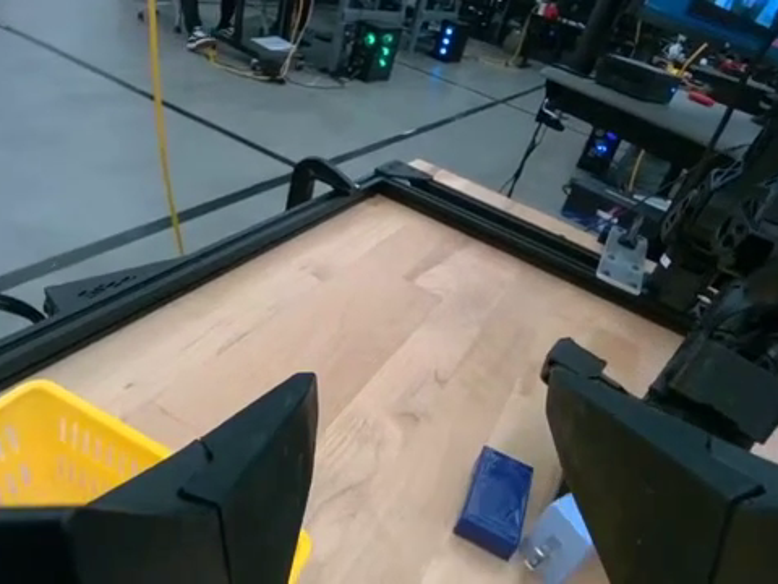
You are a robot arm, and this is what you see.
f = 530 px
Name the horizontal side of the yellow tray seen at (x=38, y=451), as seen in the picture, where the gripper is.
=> right
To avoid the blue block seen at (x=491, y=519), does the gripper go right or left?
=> left
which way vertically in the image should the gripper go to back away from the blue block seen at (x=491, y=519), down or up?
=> up
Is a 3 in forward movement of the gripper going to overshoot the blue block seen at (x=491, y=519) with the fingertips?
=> no
